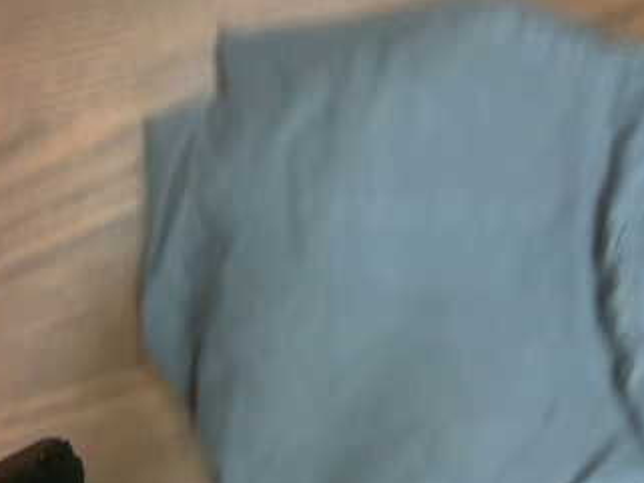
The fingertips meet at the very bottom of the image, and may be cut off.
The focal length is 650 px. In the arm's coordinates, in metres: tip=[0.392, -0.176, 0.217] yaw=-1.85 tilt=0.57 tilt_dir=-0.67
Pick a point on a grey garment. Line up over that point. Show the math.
Grey garment: at (444, 183)
Going straight down, the gripper lands at: (294, 361)
Offset right in the image ≈ 0.061 m
Offset up in the image ≈ 0.073 m
Image right, in the arm's axes = (cos(yaw), sin(yaw)) = (cos(-1.85), sin(-1.85)) = (-0.276, -0.961)
Image up, in the arm's axes = (-sin(yaw), cos(yaw)) = (0.961, -0.276)
Move = offset right · image right + offset up · image up = 0.061 · (-0.276, -0.961) + 0.073 · (0.961, -0.276) = (0.053, -0.079) m
Goal = tip + move = (0.392, -0.176) + (0.053, -0.079) = (0.445, -0.255) m
Distance to move = √(0.053² + (-0.079)²) = 0.095 m
Lined up before moving (within 0.02 m)? 0.095 ≥ 0.02, so no
